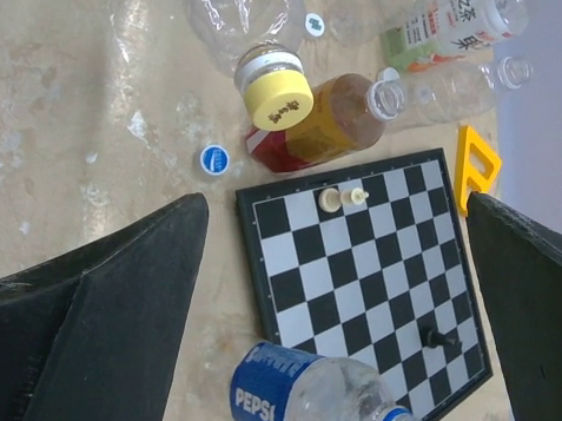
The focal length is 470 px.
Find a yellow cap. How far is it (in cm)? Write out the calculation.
Location: (279, 99)
Opposite edges: (249, 113), (309, 87)
Size in the image = √((309 − 249)² + (113 − 87)²) = 65 px
Actual size ≈ 2.9 cm
Depth = focal length × actual size / size in the image = 470 × 2.9 / 65 = 21.0 cm
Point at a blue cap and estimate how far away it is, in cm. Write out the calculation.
Location: (215, 158)
Opposite edges: (199, 160), (229, 160)
Size in the image = 229 − 199 = 30 px
Actual size ≈ 2.8 cm
Depth = focal length × actual size / size in the image = 470 × 2.8 / 30 = 43.9 cm
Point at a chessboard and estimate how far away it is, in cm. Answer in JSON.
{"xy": [358, 280], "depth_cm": 50.6}
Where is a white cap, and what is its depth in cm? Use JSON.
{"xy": [313, 30], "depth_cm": 54.5}
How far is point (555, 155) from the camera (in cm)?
71.9
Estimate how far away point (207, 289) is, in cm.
42.3
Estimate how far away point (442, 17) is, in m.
0.547
